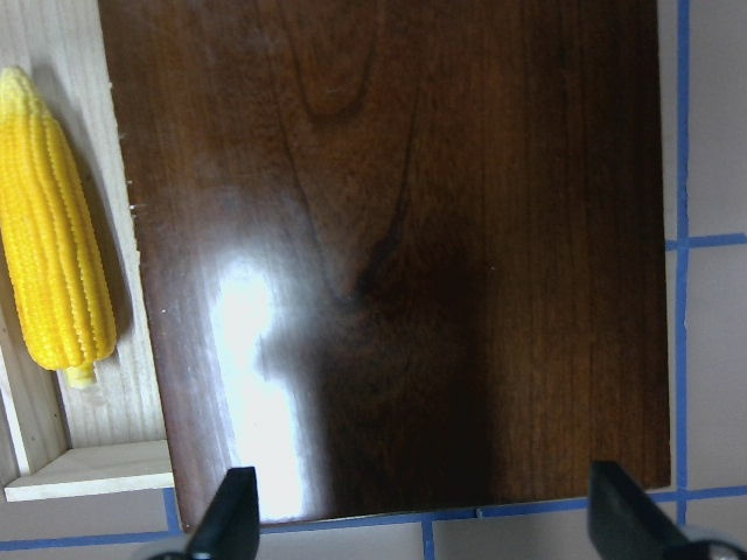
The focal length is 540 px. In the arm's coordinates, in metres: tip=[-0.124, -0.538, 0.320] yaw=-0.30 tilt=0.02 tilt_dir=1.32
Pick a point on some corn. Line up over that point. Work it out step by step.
Corn: at (63, 303)
Where the gripper would land: (403, 375)
Error right in the picture ≈ -0.204 m
Error up in the picture ≈ 0.033 m
Picture right, in the arm's axes = (cos(yaw), sin(yaw)) = (cos(-0.30), sin(-0.30)) = (0.955, -0.296)
Picture up, in the arm's axes = (-sin(yaw), cos(yaw)) = (0.296, 0.955)
Move = error right × picture right + error up × picture up = -0.204 × (0.955, -0.296) + 0.033 × (0.296, 0.955) = (-0.185, 0.092) m
Target = tip + move = (-0.124, -0.538) + (-0.185, 0.092) = (-0.309, -0.446) m
Distance to move = √((-0.185)² + 0.092²) = 0.207 m
Lined up before the move (within 0.02 m)? 0.207 ≥ 0.02, so no
